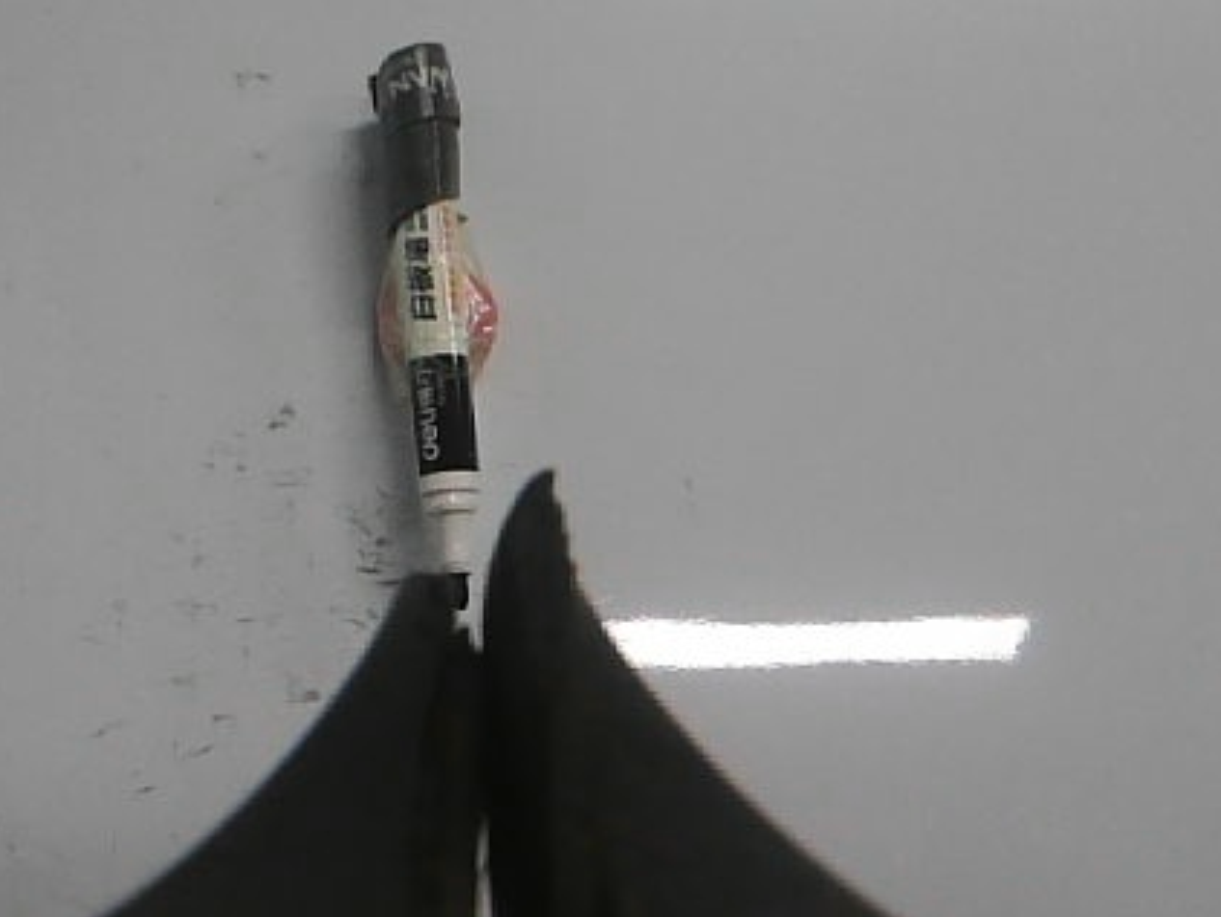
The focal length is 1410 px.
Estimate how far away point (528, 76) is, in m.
0.376
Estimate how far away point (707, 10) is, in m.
0.381
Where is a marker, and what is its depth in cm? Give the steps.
Pixel: (438, 310)
Endpoints: (429, 44), (443, 570)
Span in the image = √((443 - 429)² + (570 - 44)²) = 526 px
Real span ≈ 12.9 cm
Distance = focal length × real span / span in the image = 1410 × 12.9 / 526 = 34.6 cm
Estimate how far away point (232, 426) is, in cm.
35.2
